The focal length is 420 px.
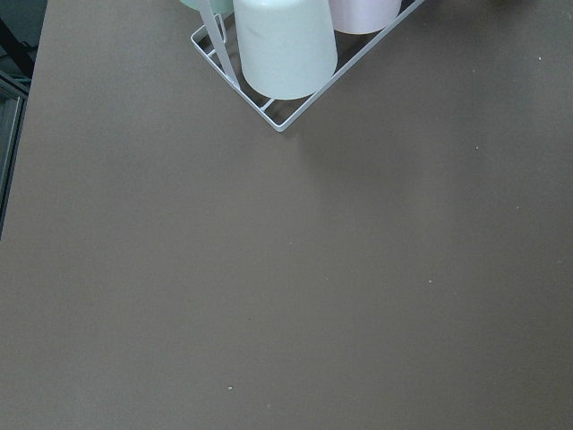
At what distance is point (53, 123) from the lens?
42.9 centimetres

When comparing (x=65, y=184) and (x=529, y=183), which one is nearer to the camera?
(x=529, y=183)

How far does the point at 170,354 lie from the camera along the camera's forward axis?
387 millimetres

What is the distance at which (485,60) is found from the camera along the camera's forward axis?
0.408m

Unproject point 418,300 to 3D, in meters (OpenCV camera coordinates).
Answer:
(0.120, 0.076, 0.380)

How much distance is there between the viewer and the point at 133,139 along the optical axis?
421 mm

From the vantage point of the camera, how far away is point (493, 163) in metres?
0.393

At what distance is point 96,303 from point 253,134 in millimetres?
223

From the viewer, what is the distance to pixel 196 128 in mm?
418

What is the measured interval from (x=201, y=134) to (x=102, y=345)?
0.223 meters

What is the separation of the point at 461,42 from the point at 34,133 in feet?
1.454

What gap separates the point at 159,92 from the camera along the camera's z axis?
42.6 cm

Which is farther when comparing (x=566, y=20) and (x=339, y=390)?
(x=566, y=20)

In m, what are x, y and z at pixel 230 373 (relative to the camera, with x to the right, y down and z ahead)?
(-0.052, 0.142, 0.381)

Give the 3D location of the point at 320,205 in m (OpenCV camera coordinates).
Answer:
(0.032, -0.011, 0.398)

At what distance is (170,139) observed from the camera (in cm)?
41.8

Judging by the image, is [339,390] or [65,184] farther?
[65,184]

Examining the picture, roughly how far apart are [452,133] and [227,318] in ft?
0.907

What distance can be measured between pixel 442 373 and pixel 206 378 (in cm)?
21.3

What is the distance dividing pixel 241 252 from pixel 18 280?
0.222m

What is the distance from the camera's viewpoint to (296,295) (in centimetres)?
38.8
